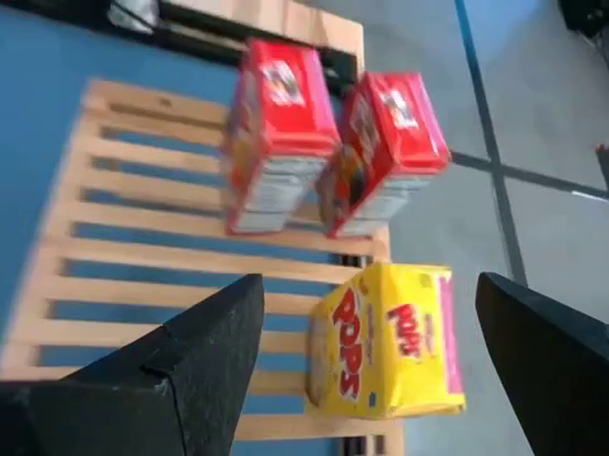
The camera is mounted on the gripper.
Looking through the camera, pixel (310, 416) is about 28.1 cm away.
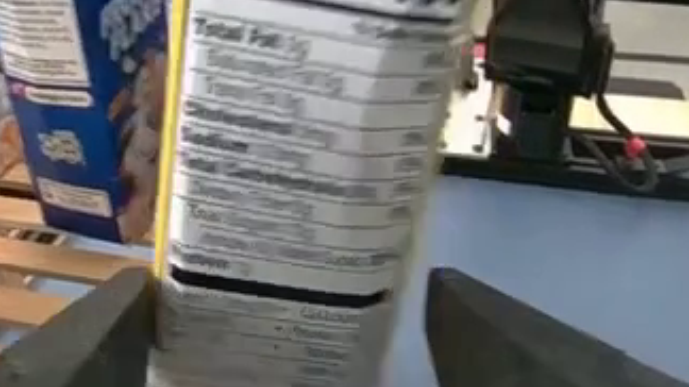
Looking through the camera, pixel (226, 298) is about 10.0 cm away.
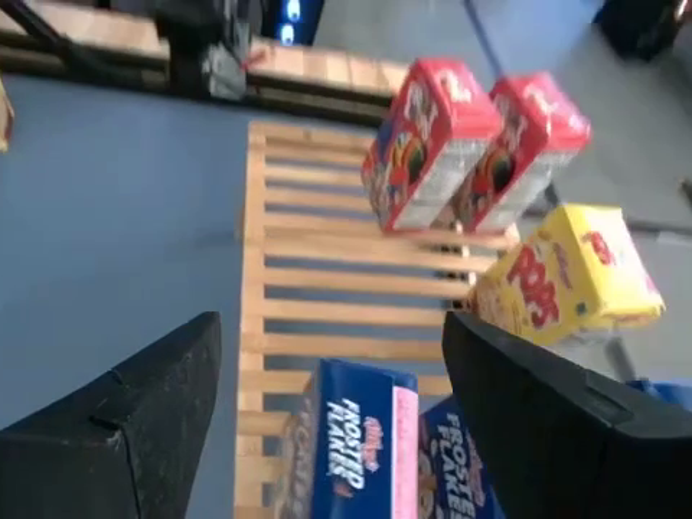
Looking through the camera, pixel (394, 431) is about 18.5 cm away.
